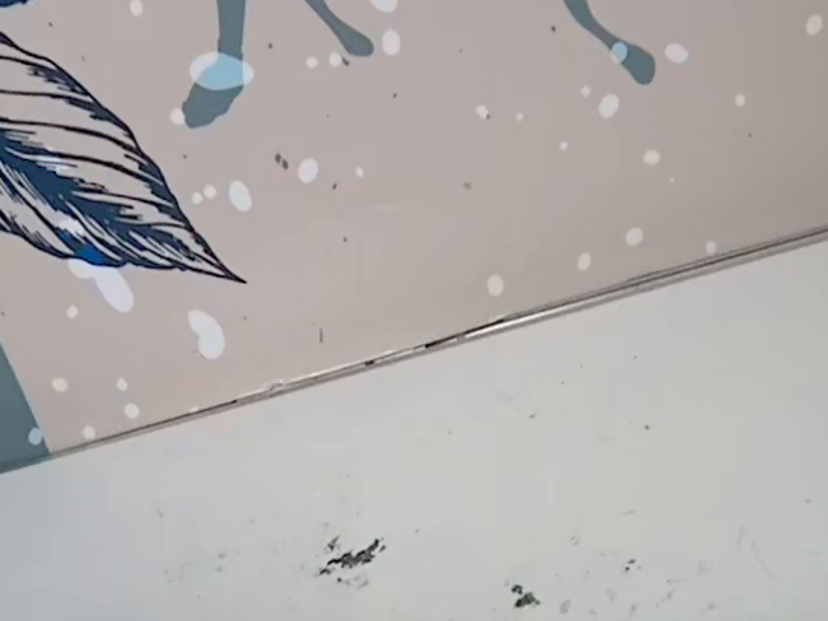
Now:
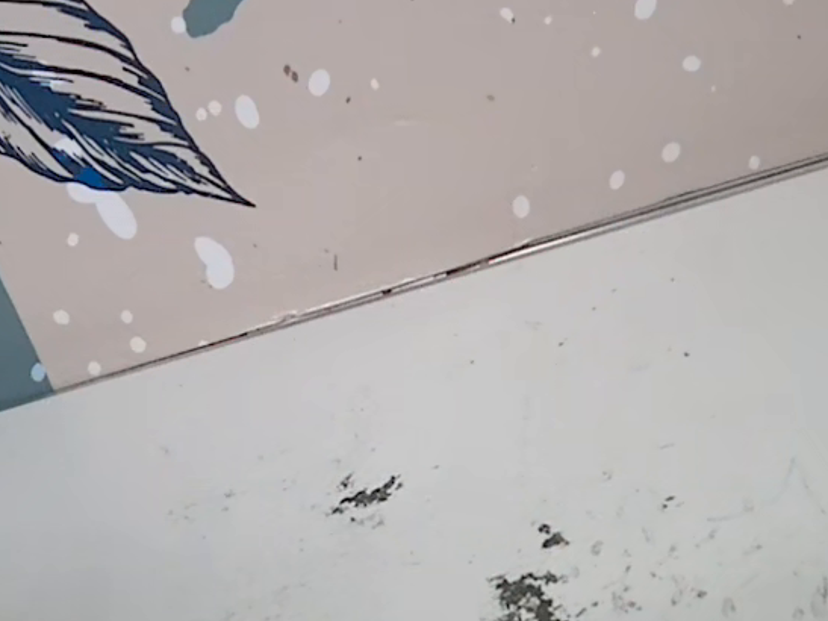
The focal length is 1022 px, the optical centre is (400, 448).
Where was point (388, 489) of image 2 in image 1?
[372, 552]
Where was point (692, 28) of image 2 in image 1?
[652, 125]
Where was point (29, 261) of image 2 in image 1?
[30, 331]
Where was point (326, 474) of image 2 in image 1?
[313, 537]
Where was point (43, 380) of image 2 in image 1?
[40, 444]
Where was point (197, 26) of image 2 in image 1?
[195, 118]
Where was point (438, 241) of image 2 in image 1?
[417, 316]
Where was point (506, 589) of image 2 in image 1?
out of view
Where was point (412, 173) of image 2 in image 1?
[394, 253]
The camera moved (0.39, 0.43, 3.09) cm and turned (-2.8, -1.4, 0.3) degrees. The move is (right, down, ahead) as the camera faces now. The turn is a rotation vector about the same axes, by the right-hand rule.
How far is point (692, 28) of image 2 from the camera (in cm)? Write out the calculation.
Same point in image 1: (652, 125)
Lens distortion: small, but non-square pixels can throw off triangulation
Depth ≈ 48.8 cm
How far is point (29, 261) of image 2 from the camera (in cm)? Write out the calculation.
Same point in image 1: (30, 331)
Lens distortion: small, but non-square pixels can throw off triangulation
Depth ≈ 54.0 cm
